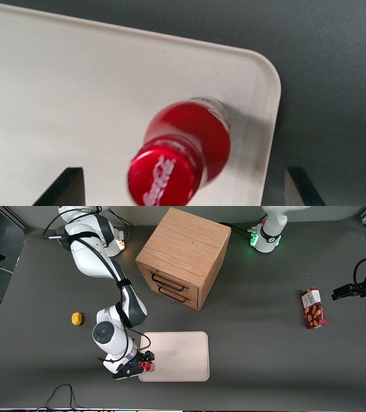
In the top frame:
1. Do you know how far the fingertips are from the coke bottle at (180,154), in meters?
0.030m
